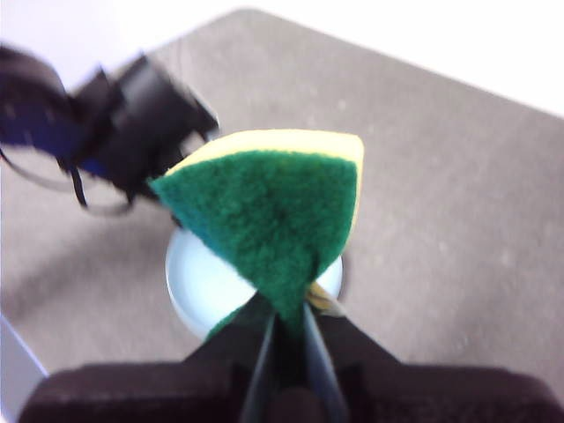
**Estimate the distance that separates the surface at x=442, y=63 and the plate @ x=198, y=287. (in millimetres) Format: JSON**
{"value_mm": 619}

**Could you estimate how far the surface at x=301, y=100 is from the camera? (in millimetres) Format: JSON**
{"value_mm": 723}

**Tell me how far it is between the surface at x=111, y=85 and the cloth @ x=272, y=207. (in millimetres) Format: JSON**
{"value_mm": 296}

